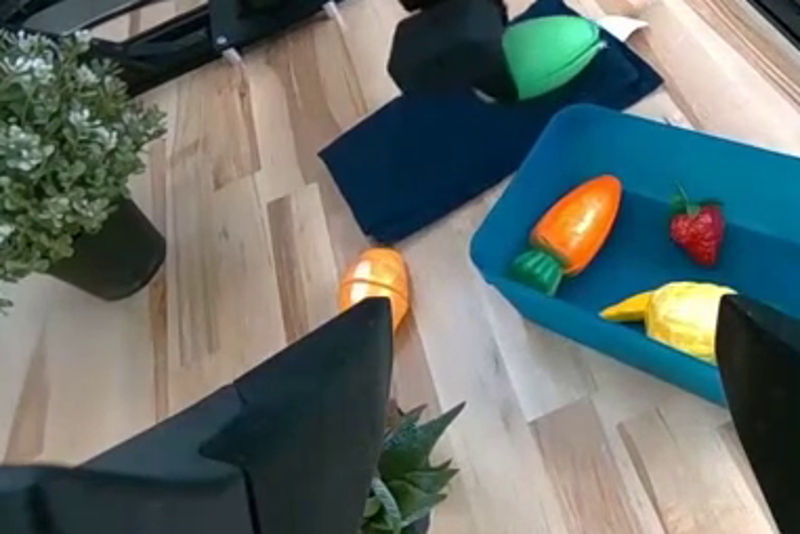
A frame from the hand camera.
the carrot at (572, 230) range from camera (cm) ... 40
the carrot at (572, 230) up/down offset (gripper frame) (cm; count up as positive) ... -10
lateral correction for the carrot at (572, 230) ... right
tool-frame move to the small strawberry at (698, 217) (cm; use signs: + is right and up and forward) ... (10, -9, 27)
